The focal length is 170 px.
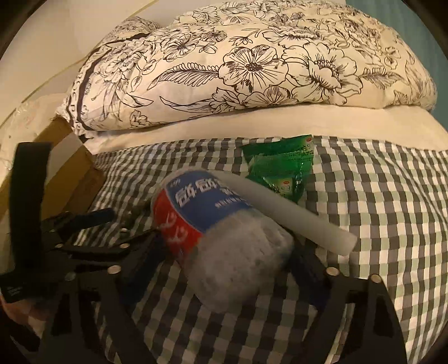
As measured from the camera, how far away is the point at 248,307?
0.318 feet

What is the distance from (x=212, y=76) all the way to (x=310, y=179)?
20.8 centimetres

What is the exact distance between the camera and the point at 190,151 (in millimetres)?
227

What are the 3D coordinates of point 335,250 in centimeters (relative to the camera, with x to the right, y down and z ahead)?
(7.4, 4.1, 9.2)

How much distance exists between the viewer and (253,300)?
0.325 ft

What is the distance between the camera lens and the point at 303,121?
206 mm

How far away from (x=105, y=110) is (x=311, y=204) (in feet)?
1.374

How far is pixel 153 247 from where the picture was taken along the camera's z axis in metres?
0.087

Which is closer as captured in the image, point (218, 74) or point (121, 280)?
point (121, 280)

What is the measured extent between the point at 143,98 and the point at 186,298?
31.9cm

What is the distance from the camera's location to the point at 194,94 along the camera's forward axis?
247mm

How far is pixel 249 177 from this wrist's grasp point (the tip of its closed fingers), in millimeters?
49

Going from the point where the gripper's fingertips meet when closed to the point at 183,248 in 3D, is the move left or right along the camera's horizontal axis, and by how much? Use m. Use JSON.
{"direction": "left", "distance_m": 0.022}

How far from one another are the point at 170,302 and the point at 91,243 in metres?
0.146

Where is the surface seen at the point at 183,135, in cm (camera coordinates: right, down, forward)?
(-6.4, -8.6, 26.4)

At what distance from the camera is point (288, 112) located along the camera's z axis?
231 mm

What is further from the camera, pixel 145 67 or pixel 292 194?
pixel 145 67

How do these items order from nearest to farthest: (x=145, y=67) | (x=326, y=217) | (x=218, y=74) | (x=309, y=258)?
(x=309, y=258)
(x=326, y=217)
(x=218, y=74)
(x=145, y=67)

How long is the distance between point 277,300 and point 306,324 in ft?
0.095

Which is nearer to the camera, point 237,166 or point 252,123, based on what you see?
point 237,166

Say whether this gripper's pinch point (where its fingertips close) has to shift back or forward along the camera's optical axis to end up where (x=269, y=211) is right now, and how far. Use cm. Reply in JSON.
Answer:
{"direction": "back", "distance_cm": 2.1}

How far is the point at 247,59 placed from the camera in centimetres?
20.8

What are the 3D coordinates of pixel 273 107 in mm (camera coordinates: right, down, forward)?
(82, -132, 252)

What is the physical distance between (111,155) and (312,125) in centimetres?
37.2

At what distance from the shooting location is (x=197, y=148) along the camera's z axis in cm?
22.4

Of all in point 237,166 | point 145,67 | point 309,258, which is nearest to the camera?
point 309,258

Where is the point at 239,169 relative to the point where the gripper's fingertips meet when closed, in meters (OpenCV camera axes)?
(0.016, -0.056, 0.050)
